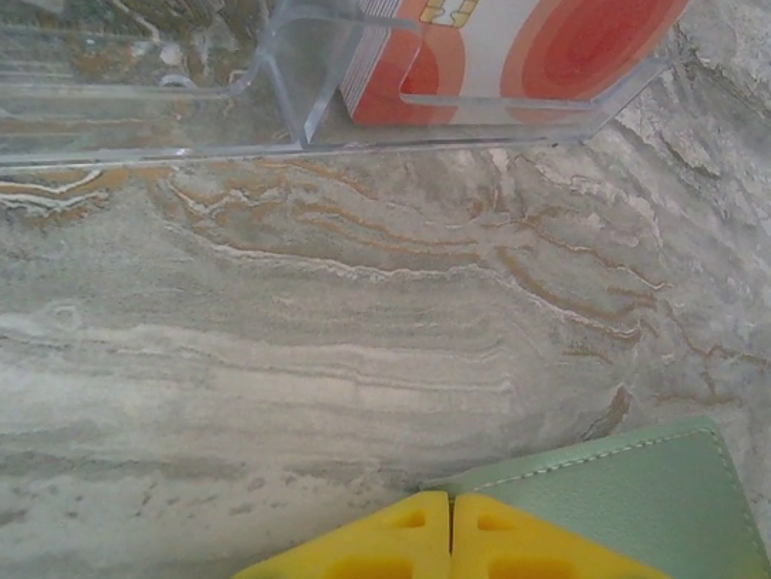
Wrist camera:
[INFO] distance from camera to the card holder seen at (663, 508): 12 cm
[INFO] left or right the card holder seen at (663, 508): right
